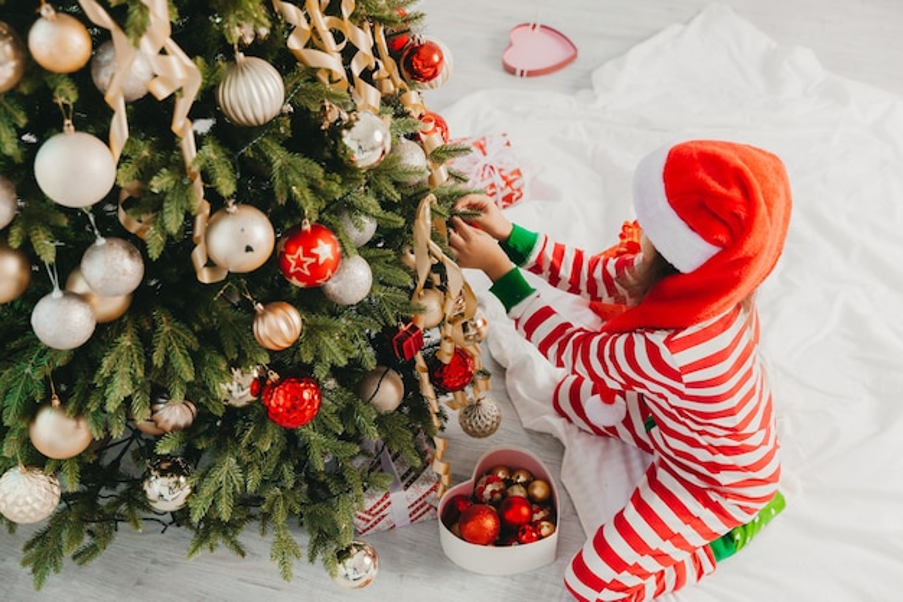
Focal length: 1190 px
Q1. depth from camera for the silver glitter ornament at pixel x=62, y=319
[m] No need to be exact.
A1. 1.3 m.

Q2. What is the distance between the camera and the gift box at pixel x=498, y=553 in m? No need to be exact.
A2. 1.8 m.

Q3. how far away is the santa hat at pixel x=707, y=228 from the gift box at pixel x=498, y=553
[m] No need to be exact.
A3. 0.6 m.

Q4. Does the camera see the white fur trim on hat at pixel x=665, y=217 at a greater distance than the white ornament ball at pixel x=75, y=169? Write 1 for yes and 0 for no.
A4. 1

